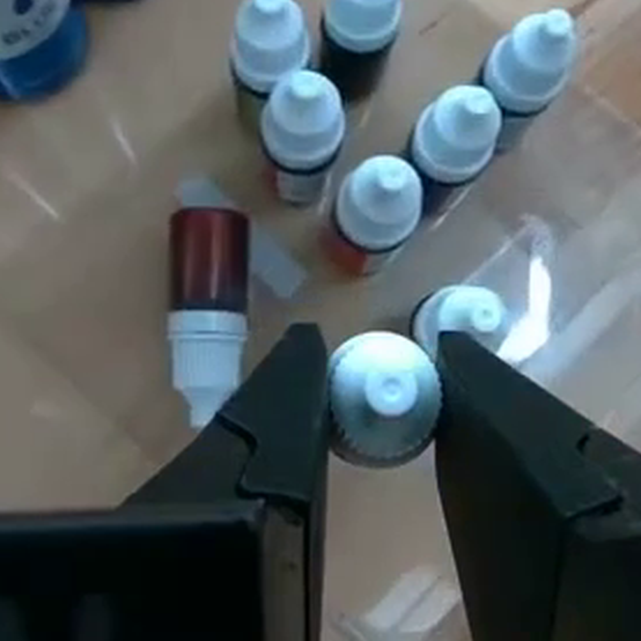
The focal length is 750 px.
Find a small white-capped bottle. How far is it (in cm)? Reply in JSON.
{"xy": [380, 197], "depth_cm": 14.9}
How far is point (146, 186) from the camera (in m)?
0.19
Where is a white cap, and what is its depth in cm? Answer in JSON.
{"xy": [364, 1], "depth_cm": 16.1}
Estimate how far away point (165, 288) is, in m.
0.18
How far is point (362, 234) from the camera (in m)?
0.15
